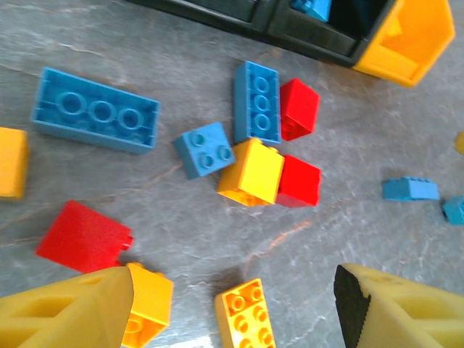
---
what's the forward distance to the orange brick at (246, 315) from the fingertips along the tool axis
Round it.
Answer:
6 cm
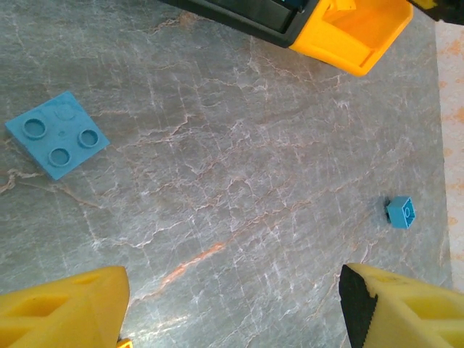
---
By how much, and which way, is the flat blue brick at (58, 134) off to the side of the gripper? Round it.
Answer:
8 cm to the left
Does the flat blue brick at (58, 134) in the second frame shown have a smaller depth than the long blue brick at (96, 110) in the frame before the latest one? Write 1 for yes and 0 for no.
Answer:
1
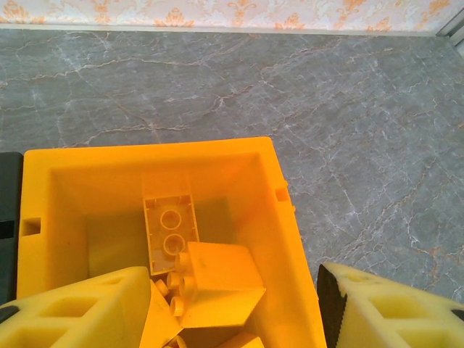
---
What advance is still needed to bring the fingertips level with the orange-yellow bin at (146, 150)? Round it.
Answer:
6 cm
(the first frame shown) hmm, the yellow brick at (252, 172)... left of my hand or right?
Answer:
right
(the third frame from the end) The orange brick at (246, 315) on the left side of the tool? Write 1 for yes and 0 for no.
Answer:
0
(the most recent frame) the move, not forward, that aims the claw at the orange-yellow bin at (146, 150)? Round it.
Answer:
4 cm to the left, then 2 cm up
